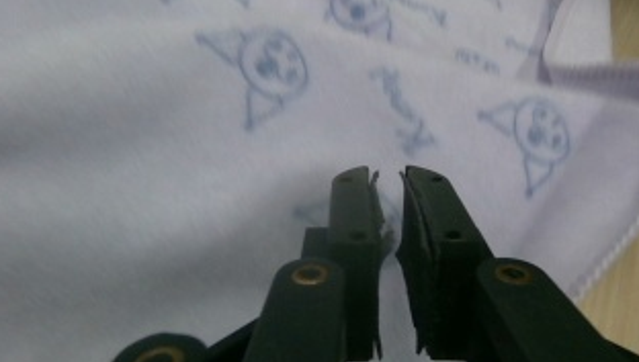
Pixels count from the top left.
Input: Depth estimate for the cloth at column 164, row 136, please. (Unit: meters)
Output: It's about 0.112 meters away.
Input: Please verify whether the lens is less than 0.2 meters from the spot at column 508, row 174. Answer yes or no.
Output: yes
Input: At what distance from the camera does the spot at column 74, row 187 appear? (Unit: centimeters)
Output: 9.9 centimeters.
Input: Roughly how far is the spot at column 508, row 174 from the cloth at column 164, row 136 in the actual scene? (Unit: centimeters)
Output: Roughly 10.6 centimeters.
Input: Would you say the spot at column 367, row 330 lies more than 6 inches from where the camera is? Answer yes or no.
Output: no
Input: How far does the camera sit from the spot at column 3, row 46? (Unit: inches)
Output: That's 4.2 inches.
